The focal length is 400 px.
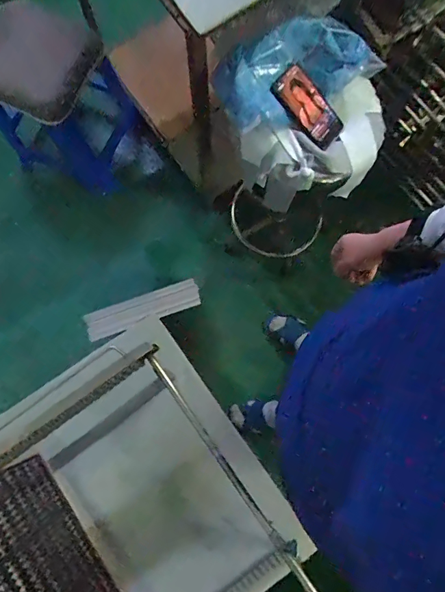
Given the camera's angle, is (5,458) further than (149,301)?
No

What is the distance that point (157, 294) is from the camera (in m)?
1.02

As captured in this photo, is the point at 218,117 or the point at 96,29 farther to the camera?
the point at 96,29

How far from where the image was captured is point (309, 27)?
0.76 metres

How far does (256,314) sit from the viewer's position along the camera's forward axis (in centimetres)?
139.7

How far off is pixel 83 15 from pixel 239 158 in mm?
576

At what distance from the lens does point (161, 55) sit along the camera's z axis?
90.5 centimetres

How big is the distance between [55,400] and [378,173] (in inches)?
30.85

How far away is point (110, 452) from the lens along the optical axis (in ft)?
2.80

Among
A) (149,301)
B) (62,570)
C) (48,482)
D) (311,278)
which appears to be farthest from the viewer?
(311,278)

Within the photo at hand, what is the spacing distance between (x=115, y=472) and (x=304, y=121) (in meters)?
0.82

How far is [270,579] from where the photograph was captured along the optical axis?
2.583ft

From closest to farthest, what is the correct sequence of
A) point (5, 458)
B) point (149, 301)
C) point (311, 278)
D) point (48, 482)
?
1. point (5, 458)
2. point (48, 482)
3. point (149, 301)
4. point (311, 278)

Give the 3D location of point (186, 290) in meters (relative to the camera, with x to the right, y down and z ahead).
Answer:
(-0.091, -0.015, 1.017)

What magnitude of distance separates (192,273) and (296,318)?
38.9cm

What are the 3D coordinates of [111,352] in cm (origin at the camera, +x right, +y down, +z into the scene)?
(-17.8, 9.1, 64.9)

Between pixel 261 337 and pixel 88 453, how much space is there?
75.0 centimetres

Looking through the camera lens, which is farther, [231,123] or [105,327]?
[105,327]

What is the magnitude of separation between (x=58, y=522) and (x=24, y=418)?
0.813ft

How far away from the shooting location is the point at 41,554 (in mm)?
657

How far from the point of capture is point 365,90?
0.88 metres

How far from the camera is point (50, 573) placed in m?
0.65

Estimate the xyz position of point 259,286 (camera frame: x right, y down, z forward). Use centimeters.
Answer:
(12.5, -3.1, 134.7)
